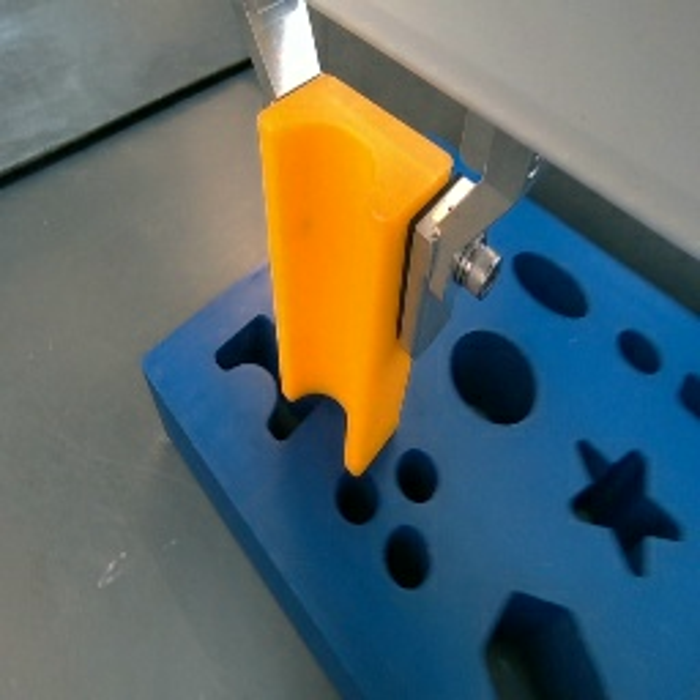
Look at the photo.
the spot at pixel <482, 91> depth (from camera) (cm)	7.6
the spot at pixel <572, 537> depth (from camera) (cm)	17.1
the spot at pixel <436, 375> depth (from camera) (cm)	20.5
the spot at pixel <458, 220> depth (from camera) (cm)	10.8
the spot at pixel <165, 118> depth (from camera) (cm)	38.6
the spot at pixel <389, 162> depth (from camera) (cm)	11.4
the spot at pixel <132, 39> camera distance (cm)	37.6
